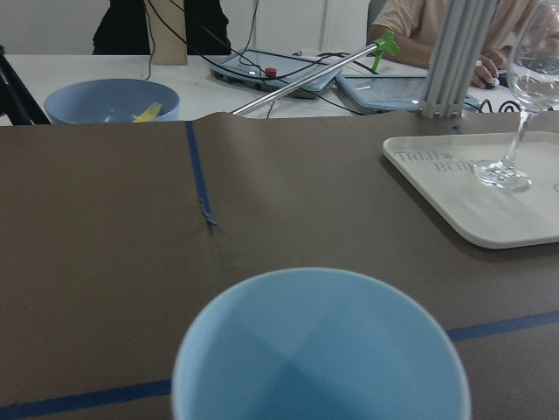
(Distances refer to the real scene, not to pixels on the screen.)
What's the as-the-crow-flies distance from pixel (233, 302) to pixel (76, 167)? 0.354 metres.
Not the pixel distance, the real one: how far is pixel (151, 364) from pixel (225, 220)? 0.162 metres.
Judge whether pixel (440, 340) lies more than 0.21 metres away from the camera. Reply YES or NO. NO.
